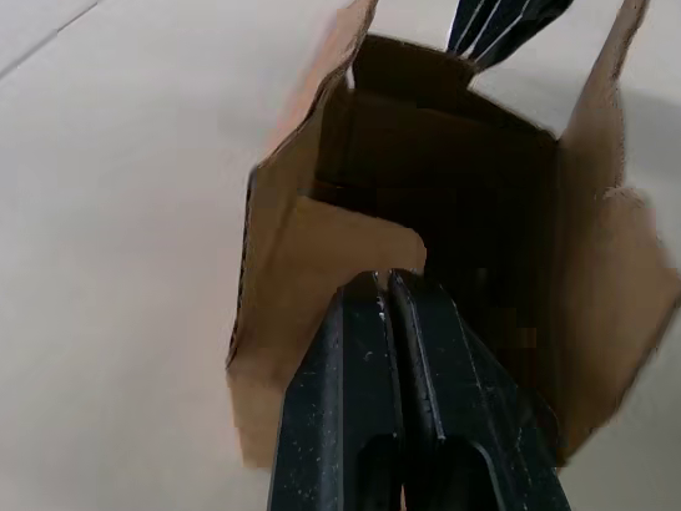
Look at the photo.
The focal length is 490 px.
<question>Estimate the camera's range to the spot at x=339, y=279. Give it in centimeters. Round it. Just the number.</question>
<answer>10</answer>
<question>Range to the spot at x=427, y=385 (centimeters)? Round it. Just the number.</question>
<answer>6</answer>
<question>does the spot at x=529, y=23 exceed 8 cm in distance from the camera
Write 1 for yes and 0 for no.</question>
<answer>1</answer>
<question>The spot at x=404, y=353 is how far from the camera (centimeters)? Round it. Just the number.</question>
<answer>7</answer>
<question>What's the distance to the spot at x=475, y=42 from the camera position (centimeters)? Round it. Just the number.</question>
<answer>13</answer>
